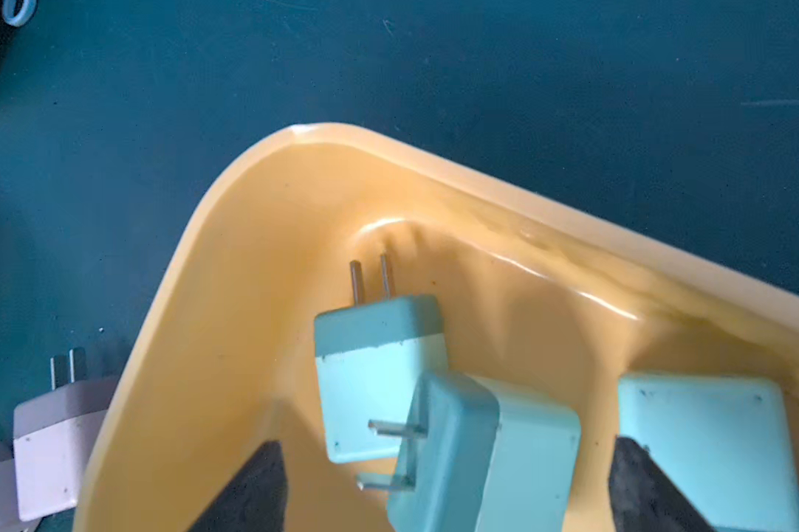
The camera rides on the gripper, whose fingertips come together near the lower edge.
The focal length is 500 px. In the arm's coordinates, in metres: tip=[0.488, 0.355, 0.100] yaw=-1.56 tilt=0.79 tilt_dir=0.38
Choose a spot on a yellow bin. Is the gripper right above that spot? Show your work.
Yellow bin: pixel (571, 302)
Going straight down, the gripper lands at: (504, 448)
Offset right in the image ≈ 0.016 m
Offset up in the image ≈ 0.038 m
Image right, in the arm's axes = (cos(yaw), sin(yaw)) = (cos(-1.56), sin(-1.56)) = (0.011, -1.000)
Image up, in the arm's axes = (-sin(yaw), cos(yaw)) = (1.000, 0.011)
Move = offset right × image right + offset up × image up = 0.016 × (0.011, -1.000) + 0.038 × (1.000, 0.011) = (0.038, -0.016) m
Target = tip + move = (0.488, 0.355) + (0.038, -0.016) = (0.526, 0.339) m
Length of the move = √(0.038² + (-0.016)²) = 0.041 m
Lined up (within 0.02 m)? 0.041 ≥ 0.02, so no
